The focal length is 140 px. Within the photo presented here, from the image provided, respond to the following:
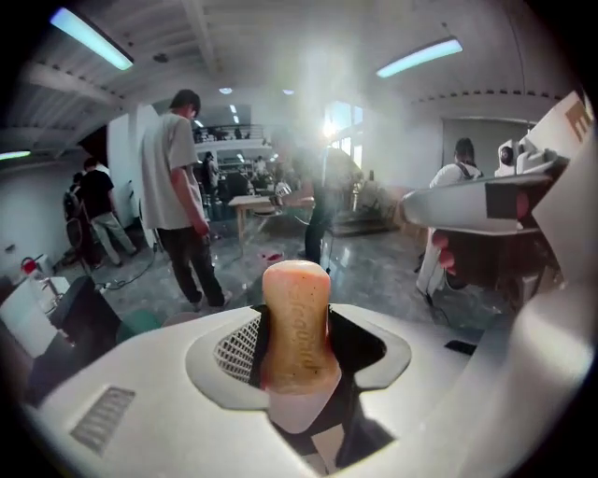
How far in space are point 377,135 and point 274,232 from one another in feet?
14.25

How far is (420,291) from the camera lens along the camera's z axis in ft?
4.29

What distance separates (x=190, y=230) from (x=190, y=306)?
2.770 feet

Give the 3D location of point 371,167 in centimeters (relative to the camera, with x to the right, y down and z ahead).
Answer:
(238.3, -228.2, 404.4)

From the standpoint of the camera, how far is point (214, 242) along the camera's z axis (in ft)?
7.66

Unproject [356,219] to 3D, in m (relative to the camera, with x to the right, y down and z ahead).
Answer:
(1.501, -0.451, 3.486)

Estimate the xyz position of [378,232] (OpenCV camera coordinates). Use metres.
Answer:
(1.904, -0.103, 3.080)

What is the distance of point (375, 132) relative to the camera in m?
3.54

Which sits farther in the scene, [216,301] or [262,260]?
[262,260]

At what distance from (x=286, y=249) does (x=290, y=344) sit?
212.5cm

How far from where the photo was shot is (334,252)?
7.045 feet

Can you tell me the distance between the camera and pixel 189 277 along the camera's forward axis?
0.93 meters

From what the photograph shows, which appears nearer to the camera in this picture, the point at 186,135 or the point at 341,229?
the point at 186,135

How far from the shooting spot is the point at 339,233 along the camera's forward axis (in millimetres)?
2683

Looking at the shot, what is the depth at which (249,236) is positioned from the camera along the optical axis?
2615 mm

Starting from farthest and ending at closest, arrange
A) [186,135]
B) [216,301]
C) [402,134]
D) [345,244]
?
[402,134], [345,244], [216,301], [186,135]

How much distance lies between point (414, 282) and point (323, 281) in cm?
209.4

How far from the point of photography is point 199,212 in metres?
0.70

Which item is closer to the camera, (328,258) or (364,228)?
(328,258)

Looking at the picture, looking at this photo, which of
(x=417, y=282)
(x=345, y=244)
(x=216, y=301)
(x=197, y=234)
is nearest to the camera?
(x=197, y=234)

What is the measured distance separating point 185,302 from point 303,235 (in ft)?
6.96

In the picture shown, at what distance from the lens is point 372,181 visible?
4.01 meters

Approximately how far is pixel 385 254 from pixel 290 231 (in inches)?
71.87
